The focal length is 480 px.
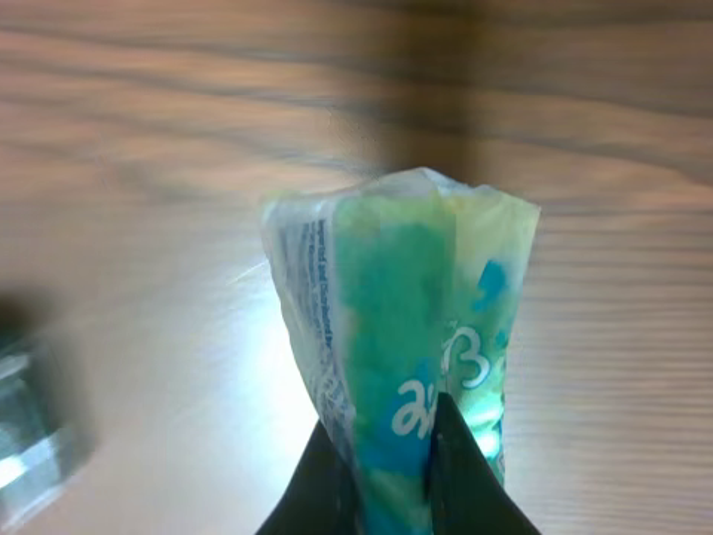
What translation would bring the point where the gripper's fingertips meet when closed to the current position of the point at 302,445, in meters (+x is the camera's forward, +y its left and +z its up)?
(0.093, 0.025, -0.034)

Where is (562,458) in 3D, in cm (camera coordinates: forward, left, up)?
(17.7, -7.7, -7.2)

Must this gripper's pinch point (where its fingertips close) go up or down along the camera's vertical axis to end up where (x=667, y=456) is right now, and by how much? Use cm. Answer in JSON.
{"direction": "down", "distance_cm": 3.6}

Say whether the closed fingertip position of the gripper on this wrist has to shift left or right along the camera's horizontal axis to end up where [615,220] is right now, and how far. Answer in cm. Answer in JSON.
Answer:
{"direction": "right", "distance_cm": 7.7}

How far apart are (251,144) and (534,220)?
91 mm

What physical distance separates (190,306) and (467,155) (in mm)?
108

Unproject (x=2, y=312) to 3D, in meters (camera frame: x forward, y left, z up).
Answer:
(0.182, 0.131, -0.017)

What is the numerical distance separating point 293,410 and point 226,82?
0.383 feet

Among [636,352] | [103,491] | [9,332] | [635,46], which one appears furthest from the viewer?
[103,491]

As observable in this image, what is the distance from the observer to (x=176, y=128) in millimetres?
153

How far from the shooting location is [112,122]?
0.506 ft

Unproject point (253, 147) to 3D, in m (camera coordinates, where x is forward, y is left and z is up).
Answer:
(0.152, 0.032, 0.037)

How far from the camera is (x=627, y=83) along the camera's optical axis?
0.134 m

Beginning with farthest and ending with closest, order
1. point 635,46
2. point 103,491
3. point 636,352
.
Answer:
1. point 103,491
2. point 636,352
3. point 635,46

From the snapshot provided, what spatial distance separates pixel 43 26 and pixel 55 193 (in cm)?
5.1

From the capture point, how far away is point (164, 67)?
5.78 inches

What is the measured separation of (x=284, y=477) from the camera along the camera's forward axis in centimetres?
19.4

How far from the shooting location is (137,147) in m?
0.156

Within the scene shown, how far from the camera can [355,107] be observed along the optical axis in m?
0.144

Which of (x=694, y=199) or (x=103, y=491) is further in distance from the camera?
(x=103, y=491)

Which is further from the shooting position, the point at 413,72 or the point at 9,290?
the point at 9,290

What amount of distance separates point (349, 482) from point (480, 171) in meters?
0.108

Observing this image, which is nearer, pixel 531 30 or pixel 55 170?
pixel 531 30

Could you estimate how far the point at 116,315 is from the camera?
17.8 cm

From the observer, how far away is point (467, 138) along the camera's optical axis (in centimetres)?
14.4

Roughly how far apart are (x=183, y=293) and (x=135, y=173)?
0.142 ft

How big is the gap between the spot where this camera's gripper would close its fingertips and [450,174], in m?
0.086
